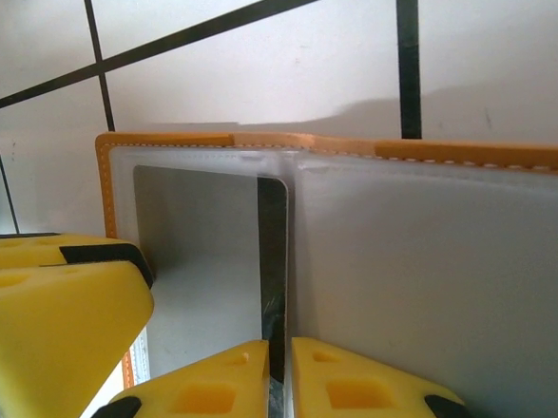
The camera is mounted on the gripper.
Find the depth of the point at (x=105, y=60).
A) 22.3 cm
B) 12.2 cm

B

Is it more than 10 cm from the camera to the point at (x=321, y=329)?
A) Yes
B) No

B

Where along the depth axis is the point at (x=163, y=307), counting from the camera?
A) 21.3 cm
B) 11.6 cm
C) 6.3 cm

B

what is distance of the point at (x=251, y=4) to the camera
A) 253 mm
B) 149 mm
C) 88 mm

C

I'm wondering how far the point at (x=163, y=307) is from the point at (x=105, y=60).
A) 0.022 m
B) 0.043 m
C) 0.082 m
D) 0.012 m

C

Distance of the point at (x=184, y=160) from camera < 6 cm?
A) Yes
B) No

B

